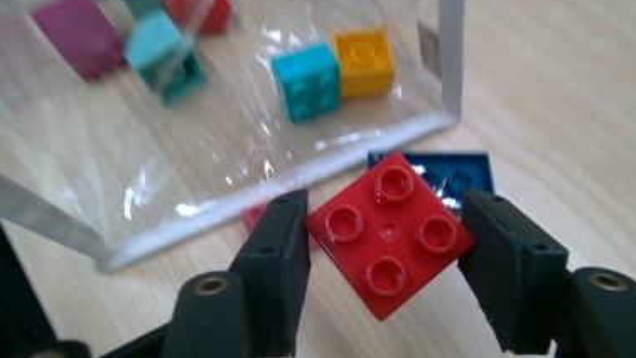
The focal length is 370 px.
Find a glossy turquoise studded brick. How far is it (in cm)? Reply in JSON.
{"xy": [306, 68], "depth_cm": 18.6}
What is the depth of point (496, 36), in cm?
24.4
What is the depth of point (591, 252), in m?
0.186
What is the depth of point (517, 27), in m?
0.248
